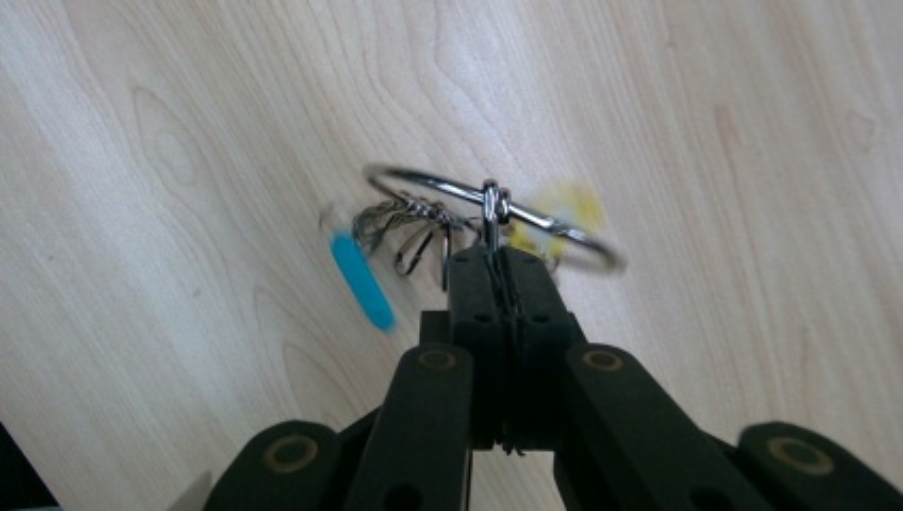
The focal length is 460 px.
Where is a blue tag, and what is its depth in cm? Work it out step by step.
Pixel: (363, 279)
Endpoints: (337, 232), (386, 331)
Size in the image = sqrt((386 - 337)^2 + (331 - 232)^2) = 110 px
Actual size ≈ 5.0 cm
Distance from the camera = focal length * actual size / size in the image = 460 * 5.0 / 110 = 20.9 cm
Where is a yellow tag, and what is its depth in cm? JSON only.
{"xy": [565, 209], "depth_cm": 21.0}
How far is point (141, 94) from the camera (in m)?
0.19
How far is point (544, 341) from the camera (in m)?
0.08
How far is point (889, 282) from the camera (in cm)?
22.4
